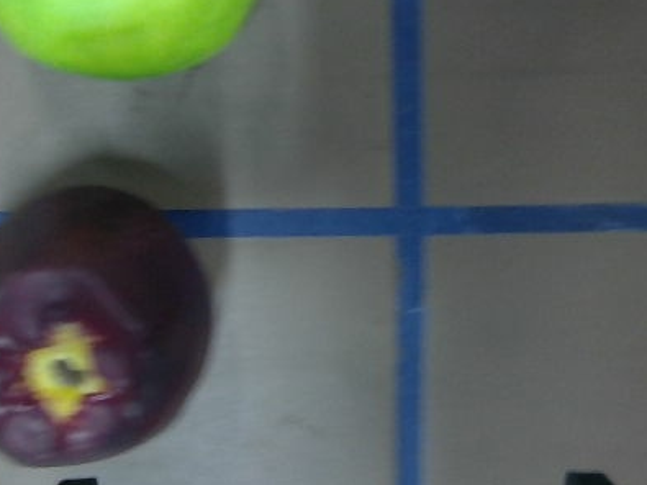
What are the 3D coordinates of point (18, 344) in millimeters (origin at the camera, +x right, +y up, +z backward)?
(-73, -25, -179)

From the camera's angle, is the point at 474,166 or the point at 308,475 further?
the point at 308,475

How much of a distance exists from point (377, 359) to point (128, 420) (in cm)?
10.7

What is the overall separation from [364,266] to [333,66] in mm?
68

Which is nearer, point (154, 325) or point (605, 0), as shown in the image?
point (154, 325)

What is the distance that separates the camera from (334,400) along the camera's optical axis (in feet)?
0.900

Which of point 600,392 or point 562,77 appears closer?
point 562,77

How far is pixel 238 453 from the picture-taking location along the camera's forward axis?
27.7 centimetres

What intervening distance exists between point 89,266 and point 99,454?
0.049 m

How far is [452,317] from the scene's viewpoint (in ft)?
0.886

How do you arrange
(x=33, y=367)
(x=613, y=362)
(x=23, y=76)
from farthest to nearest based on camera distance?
(x=613, y=362) → (x=23, y=76) → (x=33, y=367)

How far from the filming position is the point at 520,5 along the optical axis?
0.806ft

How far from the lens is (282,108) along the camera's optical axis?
248 millimetres

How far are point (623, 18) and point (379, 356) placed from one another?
13.8 cm

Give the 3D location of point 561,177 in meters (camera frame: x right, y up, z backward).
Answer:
(0.079, 0.022, -0.261)

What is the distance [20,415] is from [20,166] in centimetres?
9.6

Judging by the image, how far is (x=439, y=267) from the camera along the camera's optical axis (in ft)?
0.871

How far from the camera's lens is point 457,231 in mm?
263

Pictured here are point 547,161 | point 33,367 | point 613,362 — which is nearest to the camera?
point 33,367

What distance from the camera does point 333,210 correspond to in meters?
0.258

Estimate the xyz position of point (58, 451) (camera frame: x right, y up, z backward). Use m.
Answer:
(-0.066, -0.052, -0.187)

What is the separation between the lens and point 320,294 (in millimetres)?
264

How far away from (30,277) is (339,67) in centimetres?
12.0
